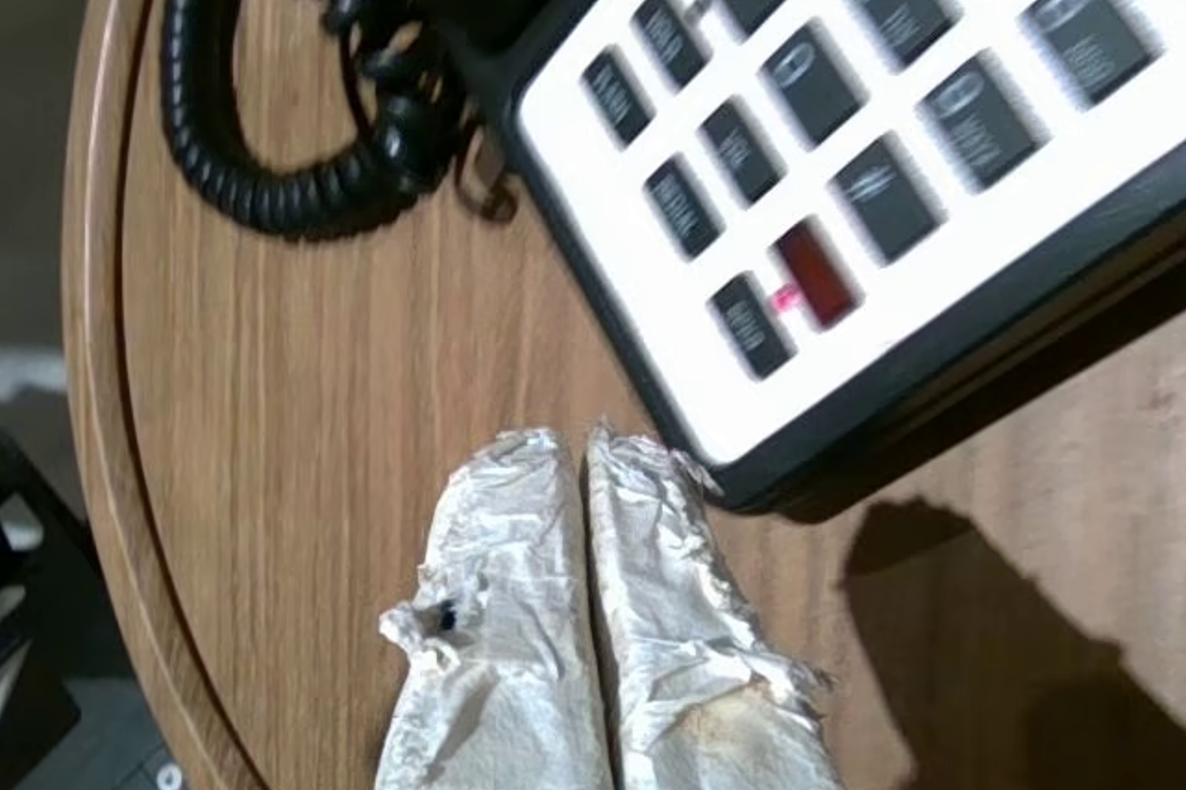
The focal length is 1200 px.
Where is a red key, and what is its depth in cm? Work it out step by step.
Location: (813, 274)
Edges: (787, 233), (841, 316)
Size in pixels = √((841 − 787)² + (316 − 233)²) = 99 px
Real size ≈ 1.5 cm
Depth = focal length × real size / size in pixels = 1200 × 1.5 / 99 = 18.2 cm
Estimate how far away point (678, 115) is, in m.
0.18
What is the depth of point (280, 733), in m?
0.29
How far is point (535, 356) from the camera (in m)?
0.24
